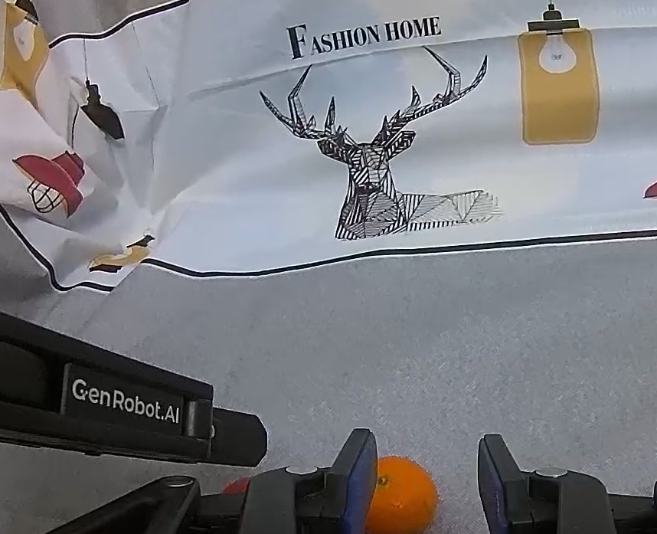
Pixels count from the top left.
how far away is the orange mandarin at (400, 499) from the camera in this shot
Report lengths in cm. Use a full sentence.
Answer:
Seen from the camera, the orange mandarin at (400, 499) lies at a depth of 22.8cm.
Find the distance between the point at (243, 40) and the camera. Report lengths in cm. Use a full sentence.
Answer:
The distance between the lens and the point at (243, 40) is 47.0cm.
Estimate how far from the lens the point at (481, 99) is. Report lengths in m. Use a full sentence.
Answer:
The camera is separated from the point at (481, 99) by 0.437m.
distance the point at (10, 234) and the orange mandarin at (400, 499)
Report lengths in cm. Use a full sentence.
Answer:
The direct distance between the point at (10, 234) and the orange mandarin at (400, 499) works out to 35.0cm.
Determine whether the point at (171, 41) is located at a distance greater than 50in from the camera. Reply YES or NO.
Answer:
NO
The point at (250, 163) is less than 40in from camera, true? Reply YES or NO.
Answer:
YES
